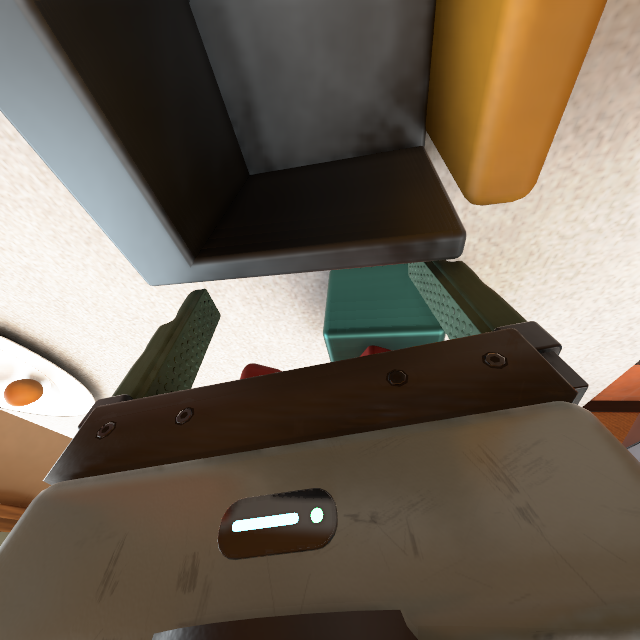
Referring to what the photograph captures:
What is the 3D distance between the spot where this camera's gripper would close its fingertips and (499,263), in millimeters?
155

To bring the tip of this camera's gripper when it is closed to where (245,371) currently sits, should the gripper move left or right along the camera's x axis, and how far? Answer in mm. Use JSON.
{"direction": "left", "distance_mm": 29}

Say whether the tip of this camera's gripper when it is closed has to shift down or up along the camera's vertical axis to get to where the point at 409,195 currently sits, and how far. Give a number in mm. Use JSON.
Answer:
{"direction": "up", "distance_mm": 30}

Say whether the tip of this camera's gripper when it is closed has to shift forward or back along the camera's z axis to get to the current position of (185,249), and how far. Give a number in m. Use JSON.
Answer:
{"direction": "back", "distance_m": 0.045}

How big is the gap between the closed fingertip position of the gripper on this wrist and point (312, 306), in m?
0.109

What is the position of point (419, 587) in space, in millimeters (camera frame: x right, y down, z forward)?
(12, 33, 34)

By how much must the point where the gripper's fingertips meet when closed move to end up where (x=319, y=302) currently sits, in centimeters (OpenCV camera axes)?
(0.7, 0.5, 10.4)

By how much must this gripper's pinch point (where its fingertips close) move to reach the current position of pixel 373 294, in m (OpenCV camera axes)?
(0.045, 0.003, 0.044)

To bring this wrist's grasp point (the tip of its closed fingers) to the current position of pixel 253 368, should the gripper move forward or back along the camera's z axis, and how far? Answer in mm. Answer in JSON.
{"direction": "back", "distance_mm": 18}

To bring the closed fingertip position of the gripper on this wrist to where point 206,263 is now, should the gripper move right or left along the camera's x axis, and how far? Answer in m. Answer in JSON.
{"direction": "left", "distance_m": 0.039}

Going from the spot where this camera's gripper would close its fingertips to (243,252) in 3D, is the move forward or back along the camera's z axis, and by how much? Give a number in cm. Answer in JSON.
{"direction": "back", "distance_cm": 4.4}

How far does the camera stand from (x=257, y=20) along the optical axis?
4.64 inches

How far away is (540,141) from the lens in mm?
74

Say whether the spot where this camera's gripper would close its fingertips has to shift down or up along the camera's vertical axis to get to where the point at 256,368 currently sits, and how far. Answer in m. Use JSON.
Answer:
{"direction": "down", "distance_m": 0.045}

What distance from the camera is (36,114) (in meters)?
0.075

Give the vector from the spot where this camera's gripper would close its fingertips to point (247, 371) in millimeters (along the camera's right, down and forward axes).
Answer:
(-28, 47, -19)

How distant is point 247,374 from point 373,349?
8.6 cm

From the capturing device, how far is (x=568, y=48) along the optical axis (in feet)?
0.200
